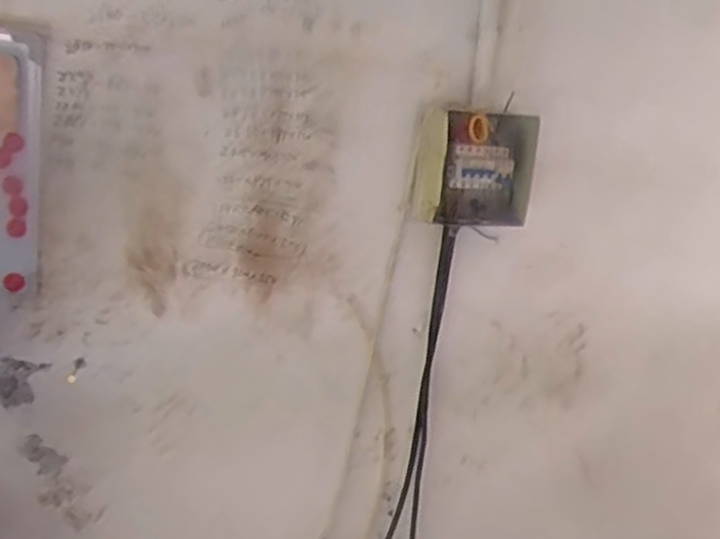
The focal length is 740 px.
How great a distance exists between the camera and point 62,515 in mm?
1218

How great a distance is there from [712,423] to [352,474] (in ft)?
2.99

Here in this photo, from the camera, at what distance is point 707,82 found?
159.3 cm

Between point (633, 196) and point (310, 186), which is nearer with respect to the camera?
point (310, 186)

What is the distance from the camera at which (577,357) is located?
157.6cm

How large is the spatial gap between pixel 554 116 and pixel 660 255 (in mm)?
427

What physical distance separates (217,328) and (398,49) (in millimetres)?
584

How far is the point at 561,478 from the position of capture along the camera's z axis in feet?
5.24

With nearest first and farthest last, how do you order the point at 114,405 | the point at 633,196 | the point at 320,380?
the point at 114,405 < the point at 320,380 < the point at 633,196

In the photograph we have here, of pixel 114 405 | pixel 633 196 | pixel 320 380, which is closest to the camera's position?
pixel 114 405

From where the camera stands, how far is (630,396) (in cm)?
164.6

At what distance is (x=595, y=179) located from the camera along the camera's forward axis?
152.2cm

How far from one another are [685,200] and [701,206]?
0.04 meters

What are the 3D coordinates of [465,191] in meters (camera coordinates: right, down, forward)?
(0.199, -0.146, 1.382)

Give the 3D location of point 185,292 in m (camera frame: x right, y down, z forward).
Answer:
(-0.294, 0.038, 1.241)

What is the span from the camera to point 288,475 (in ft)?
4.58

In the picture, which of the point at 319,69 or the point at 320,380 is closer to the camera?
the point at 319,69

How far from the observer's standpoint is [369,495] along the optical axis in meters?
1.43

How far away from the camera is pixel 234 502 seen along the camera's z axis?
1364mm

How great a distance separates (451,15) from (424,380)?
684 mm

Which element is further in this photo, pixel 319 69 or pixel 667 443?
pixel 667 443

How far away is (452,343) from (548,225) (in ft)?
1.02

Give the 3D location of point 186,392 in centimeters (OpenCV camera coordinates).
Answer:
(-29.6, 21.0, 125.9)
